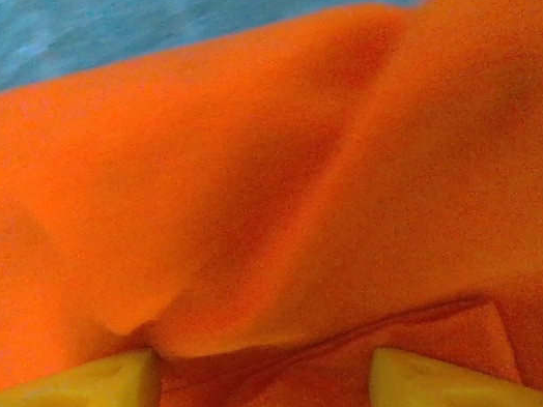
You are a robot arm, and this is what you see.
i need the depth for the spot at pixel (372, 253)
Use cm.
8.9 centimetres
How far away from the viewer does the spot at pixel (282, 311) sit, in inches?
3.6 inches
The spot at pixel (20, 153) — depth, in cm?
9.8 centimetres
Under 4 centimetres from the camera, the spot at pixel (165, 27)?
no
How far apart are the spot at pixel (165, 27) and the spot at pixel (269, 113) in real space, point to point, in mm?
34 millimetres
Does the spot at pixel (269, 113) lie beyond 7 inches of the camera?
no
